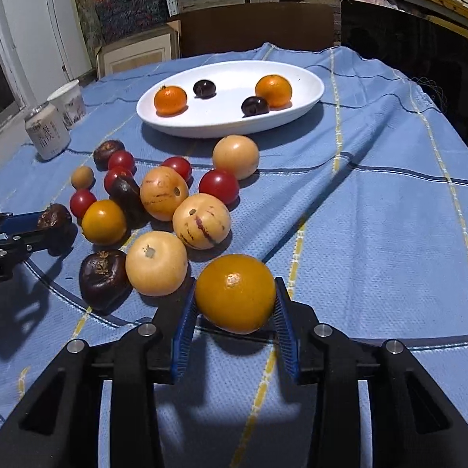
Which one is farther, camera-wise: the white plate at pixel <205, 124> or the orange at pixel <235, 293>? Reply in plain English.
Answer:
Between the white plate at pixel <205, 124> and the orange at pixel <235, 293>, the greater distance from the camera belongs to the white plate.
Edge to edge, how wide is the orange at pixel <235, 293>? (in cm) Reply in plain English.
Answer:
The real-world width of the orange at pixel <235, 293> is close to 3.6cm.
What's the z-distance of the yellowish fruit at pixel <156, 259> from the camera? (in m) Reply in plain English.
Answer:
The yellowish fruit at pixel <156, 259> sits 0.141m from the camera.
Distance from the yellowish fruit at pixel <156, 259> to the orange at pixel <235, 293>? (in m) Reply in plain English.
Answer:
A string stretched from the orange at pixel <235, 293> to the yellowish fruit at pixel <156, 259> would measure 0.065m.
